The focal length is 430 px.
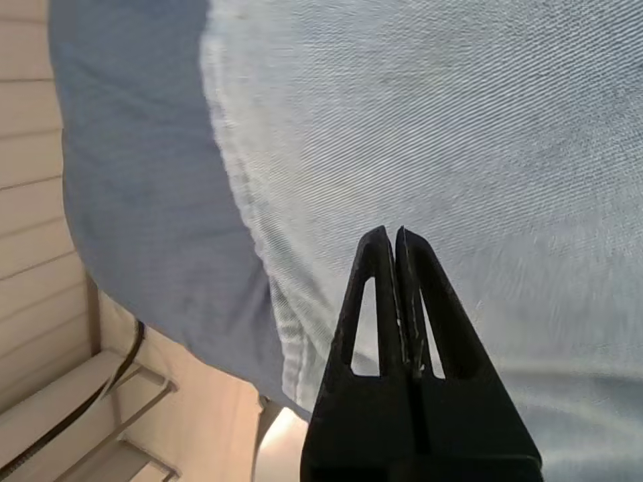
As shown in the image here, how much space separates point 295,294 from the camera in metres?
0.260

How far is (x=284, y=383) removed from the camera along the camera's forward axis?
304mm

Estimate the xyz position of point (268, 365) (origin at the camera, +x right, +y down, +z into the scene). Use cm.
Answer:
(-3.7, 8.9, 31.2)

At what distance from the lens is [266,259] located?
0.846ft

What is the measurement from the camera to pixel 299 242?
0.238 m

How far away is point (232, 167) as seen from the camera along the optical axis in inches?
9.69

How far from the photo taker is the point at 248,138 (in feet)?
0.757

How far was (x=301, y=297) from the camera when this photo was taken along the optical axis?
0.258 metres

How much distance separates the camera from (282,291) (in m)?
0.264

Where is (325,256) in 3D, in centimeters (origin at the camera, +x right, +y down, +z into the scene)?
(0.2, 0.8, 22.9)

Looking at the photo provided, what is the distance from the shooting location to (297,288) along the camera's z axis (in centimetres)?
25.6
